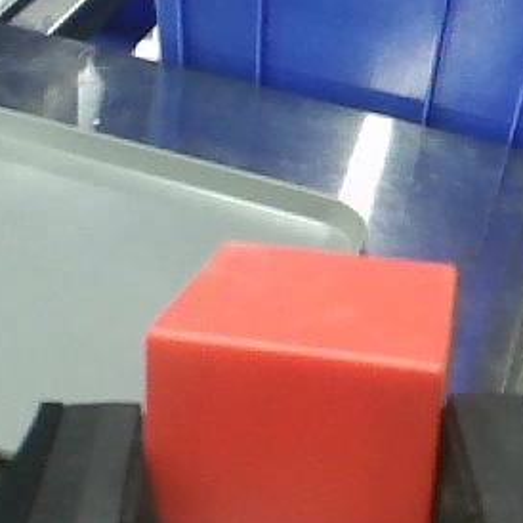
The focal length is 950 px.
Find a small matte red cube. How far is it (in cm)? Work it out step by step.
Pixel: (298, 363)
Edge pixels: (145, 416), (435, 446)
Size in pixels = √((435 − 145)² + (446 − 416)²) = 292 px
Physical size ≈ 3.3 cm
Depth = focal length × physical size ÷ size in pixels = 950 × 3.3 ÷ 292 = 10.7 cm
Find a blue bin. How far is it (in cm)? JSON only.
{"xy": [441, 0], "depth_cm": 62.7}
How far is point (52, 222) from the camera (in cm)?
54.8
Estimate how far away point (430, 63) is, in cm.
66.1
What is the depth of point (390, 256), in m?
0.56
